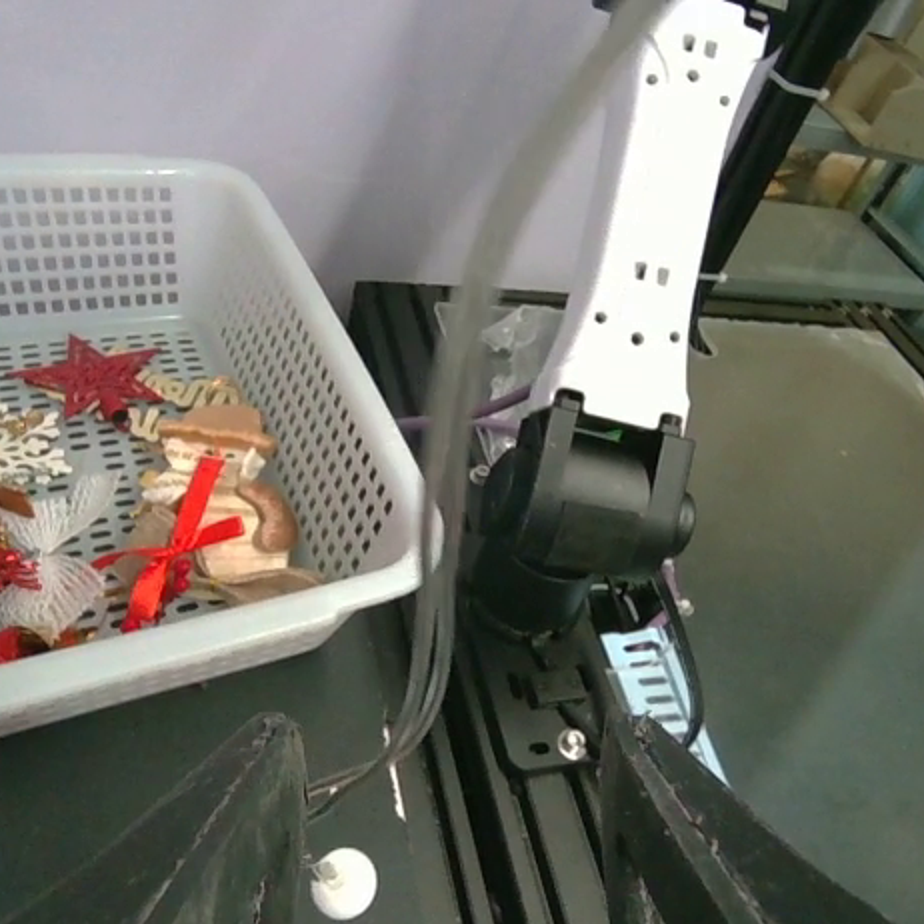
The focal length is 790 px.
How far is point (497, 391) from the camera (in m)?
0.57
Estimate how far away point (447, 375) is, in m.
0.56
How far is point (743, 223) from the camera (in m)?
0.64
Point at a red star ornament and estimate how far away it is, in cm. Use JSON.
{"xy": [85, 375], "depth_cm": 48.1}
